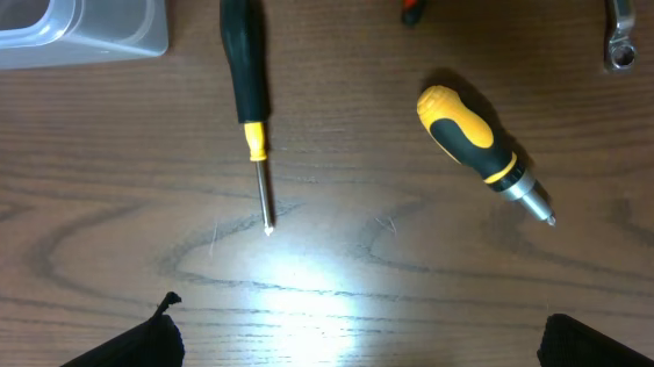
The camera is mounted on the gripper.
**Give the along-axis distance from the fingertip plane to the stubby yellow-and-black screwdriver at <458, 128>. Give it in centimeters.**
14.0 cm

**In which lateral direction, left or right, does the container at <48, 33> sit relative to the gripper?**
left

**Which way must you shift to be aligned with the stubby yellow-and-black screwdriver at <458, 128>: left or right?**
right

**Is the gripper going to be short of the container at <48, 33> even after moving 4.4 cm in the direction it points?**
yes

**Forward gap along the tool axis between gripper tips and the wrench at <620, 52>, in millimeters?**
171 mm

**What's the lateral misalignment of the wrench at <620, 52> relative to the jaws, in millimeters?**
right 156 mm

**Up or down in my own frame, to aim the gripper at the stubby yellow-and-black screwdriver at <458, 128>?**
up

